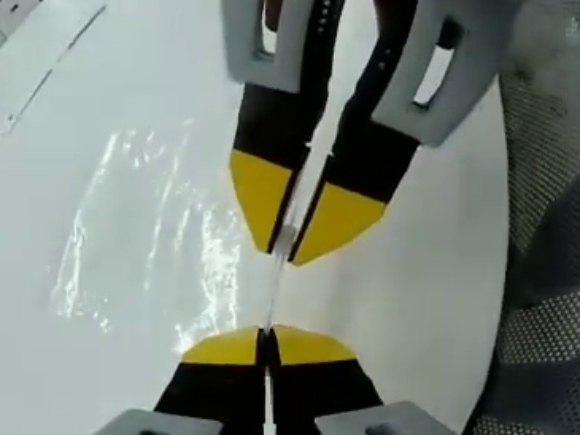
Of point column 290, row 134 and point column 38, row 353, the one nearer the lens is point column 290, row 134.
From the viewpoint, point column 113, row 242 is farther than point column 425, row 288 by approximately 0.06 m.
In camera coordinates, point column 208, row 113 has a depth of 0.25 m.
Of point column 213, row 210 and point column 452, row 262, the lower depth value goes to point column 452, row 262.
